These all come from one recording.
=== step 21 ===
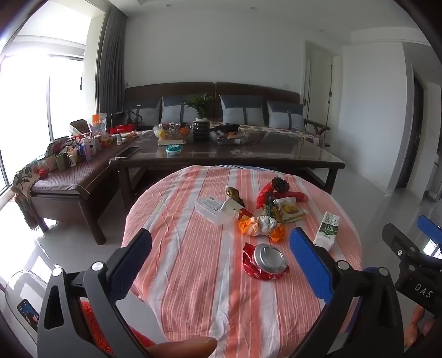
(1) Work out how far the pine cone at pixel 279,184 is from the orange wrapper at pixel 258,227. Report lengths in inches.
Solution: 6.5
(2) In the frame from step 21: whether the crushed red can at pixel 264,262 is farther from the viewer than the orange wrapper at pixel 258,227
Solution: no
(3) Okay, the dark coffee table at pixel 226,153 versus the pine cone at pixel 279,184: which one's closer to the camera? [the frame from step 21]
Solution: pine cone
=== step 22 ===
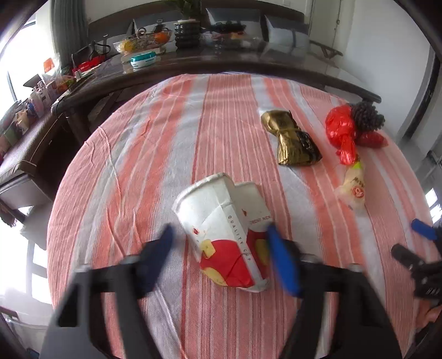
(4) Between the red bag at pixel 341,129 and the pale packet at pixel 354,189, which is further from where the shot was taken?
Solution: red bag
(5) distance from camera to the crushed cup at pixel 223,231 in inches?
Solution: 3.7
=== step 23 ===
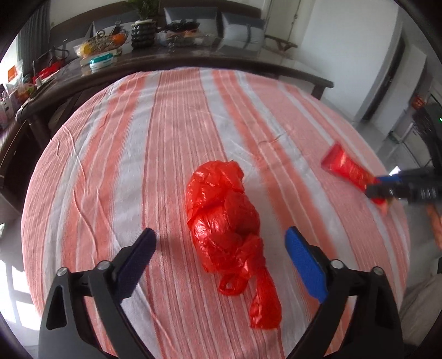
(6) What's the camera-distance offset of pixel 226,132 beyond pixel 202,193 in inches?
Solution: 3.8
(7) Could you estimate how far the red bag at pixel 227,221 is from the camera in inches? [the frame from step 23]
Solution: 3.9
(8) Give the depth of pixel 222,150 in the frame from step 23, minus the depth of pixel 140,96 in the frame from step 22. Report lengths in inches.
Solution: -3.0
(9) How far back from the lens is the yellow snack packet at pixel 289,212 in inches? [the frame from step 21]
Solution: 16.5
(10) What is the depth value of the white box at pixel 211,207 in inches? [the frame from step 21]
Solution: 16.7
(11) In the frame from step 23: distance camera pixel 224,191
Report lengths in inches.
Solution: 4.5
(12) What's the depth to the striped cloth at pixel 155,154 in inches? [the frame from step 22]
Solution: 6.9
